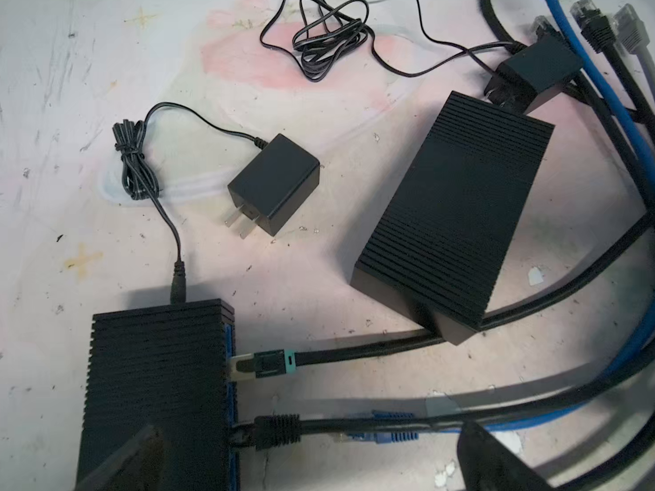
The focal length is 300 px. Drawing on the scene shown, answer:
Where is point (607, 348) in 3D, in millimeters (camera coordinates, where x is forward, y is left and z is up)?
(181, -162, -56)

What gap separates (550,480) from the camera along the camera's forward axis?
0.503ft

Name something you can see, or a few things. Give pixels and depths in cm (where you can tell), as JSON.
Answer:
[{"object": "black ribbed switch box", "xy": [157, 377], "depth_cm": 13.4}, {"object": "table", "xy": [9, 110], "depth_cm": 22.5}, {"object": "cables", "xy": [354, 353]}, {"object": "power adapter", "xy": [277, 180], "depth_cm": 18.1}]

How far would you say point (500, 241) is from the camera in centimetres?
16.5

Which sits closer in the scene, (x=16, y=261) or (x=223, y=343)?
(x=223, y=343)

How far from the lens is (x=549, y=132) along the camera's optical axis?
196mm

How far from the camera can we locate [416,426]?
144 millimetres

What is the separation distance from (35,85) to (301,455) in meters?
0.33

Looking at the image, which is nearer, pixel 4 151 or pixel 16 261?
pixel 16 261

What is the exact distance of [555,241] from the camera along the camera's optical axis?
20.6 cm

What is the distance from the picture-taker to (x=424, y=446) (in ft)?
0.51

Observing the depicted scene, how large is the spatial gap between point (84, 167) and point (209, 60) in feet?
0.42

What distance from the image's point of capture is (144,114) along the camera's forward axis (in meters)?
0.23

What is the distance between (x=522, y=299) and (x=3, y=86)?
416mm

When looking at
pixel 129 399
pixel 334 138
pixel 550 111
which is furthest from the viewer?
pixel 550 111

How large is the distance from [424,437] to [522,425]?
5.1 cm

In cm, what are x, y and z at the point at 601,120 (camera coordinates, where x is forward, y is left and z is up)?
(23.7, -19.9, 8.4)

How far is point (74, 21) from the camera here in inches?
10.47
